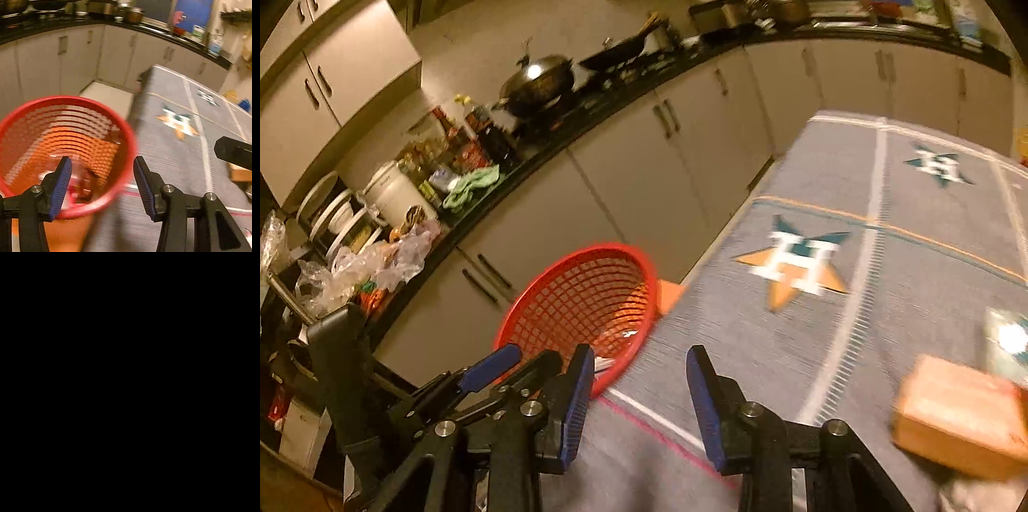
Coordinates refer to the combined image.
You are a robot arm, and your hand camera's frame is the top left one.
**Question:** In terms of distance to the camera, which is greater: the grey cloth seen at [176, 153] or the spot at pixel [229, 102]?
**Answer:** the spot at pixel [229, 102]

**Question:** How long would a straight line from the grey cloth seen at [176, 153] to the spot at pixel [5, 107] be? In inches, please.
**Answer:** 29.3 in

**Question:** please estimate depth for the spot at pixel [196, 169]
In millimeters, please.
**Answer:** 218 mm

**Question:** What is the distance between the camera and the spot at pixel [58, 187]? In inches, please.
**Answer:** 3.2 in

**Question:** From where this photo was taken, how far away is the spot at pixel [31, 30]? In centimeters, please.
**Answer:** 49.9 cm

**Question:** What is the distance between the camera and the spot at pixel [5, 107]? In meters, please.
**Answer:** 0.542 m

